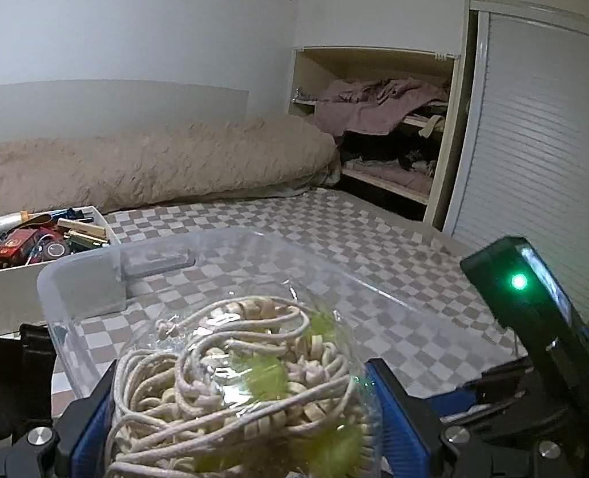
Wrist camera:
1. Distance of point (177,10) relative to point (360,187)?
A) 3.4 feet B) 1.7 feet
A
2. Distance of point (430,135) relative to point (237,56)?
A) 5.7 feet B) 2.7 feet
B
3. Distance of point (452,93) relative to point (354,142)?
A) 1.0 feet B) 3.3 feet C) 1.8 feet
C
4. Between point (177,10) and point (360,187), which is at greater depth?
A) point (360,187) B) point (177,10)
A
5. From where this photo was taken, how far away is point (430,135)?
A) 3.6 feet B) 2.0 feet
A
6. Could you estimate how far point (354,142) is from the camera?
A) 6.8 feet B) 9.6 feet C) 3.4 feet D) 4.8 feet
D
